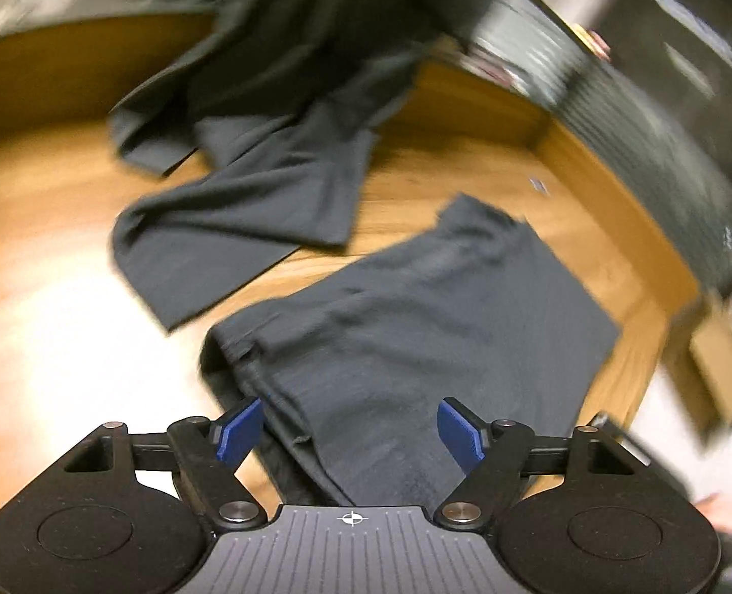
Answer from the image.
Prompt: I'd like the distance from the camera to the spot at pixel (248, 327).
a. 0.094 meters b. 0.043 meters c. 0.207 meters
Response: c

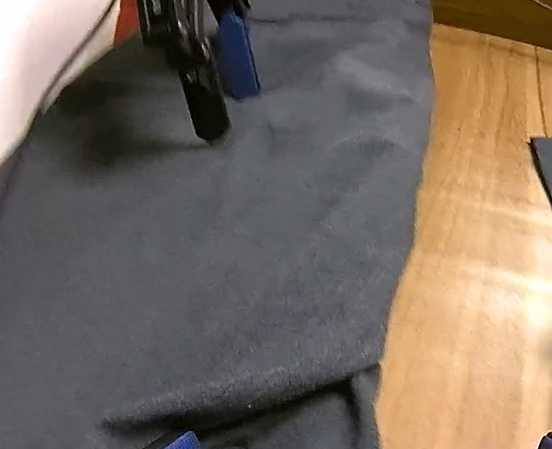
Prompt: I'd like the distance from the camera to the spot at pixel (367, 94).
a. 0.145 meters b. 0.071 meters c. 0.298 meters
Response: c

